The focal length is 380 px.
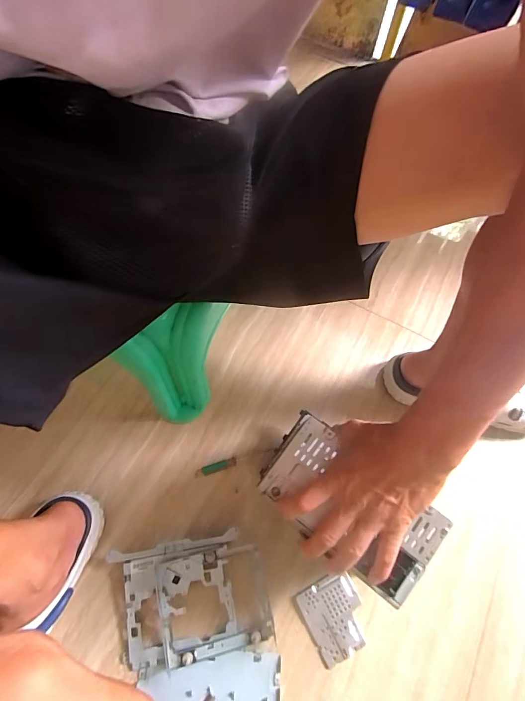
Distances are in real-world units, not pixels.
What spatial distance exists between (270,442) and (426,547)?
10.92 inches

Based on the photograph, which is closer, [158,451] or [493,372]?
[493,372]

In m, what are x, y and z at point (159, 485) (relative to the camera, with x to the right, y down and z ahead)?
(-0.153, 0.200, 0.567)

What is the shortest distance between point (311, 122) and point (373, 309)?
43.3 cm

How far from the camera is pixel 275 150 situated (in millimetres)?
339

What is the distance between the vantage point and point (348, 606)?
1.672ft

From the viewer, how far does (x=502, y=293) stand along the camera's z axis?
10.10 inches

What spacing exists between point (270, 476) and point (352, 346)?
1.115ft

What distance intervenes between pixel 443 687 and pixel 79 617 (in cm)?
47.0

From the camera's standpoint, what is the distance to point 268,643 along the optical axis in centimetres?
49.0

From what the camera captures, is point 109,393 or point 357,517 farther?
point 109,393

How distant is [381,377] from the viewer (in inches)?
25.83

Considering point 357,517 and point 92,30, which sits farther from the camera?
point 357,517

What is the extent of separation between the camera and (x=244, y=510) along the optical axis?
55.6 centimetres

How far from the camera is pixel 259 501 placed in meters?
0.57

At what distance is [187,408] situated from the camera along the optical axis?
60.6 cm

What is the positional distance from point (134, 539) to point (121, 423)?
17.0 centimetres

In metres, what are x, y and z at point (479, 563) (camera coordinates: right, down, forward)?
(0.313, 0.308, 0.554)

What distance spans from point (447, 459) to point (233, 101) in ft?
1.11

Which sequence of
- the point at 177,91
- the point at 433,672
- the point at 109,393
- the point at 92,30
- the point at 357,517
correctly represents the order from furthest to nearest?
the point at 109,393 > the point at 433,672 > the point at 357,517 > the point at 177,91 > the point at 92,30

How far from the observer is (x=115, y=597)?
507 millimetres

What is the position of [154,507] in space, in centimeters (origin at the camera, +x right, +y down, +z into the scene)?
(-15.6, 22.6, 55.4)

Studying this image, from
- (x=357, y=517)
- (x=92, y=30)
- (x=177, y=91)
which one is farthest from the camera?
(x=357, y=517)
